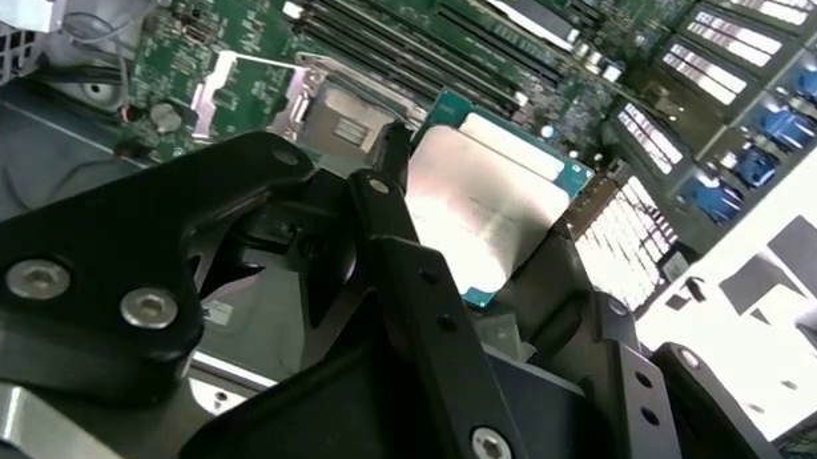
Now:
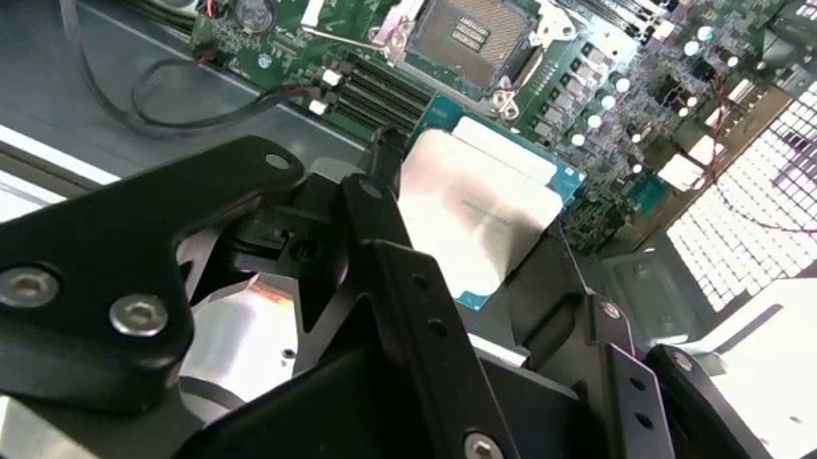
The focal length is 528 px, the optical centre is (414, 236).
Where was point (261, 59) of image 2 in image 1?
[176, 151]
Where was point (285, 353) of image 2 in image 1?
[218, 395]
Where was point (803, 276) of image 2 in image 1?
hidden
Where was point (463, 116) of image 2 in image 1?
moved
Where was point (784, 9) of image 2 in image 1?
[611, 112]
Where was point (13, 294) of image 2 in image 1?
on the gripper
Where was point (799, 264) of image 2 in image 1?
hidden
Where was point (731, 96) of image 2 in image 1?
hidden
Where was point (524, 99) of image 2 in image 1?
hidden
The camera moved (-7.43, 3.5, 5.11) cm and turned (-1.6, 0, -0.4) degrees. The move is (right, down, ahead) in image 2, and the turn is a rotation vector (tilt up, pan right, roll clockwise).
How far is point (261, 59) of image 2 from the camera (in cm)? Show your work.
Match in image 1: (176, 151)
Lens distortion: small
With the camera's turn undone = (176, 151) rotated by (1.6, 0, 0.4) degrees = (175, 134)
Disparity in x = 175 - 261 = -86 px
Pixels from centre = 175 - 414 = -239 px
Depth = (focal length · move right - pixels from centre · move ahead) / disparity = (528 · (-7.43) - (-239) · 5.11) / (-86) = (-3923.04 - (-1221.29)) / (-86) = -2701.75 / (-86) = 31.4 cm
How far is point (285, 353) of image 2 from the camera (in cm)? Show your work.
Match in image 1: (218, 395)
Lens distortion: small
With the camera's turn undone = (218, 395) rotated by (1.6, 0, 0.4) degrees = (219, 378)
Disparity in x = 219 - 285 = -66 px
Pixels from centre = 219 - 414 = -195 px
Depth = (focal length · move right - pixels from centre · move ahead) / disparity = (528 · (-7.43) - (-195) · 5.11) / (-66) = (-3923.04 - (-996.45)) / (-66) = -2926.59 / (-66) = 44.3 cm
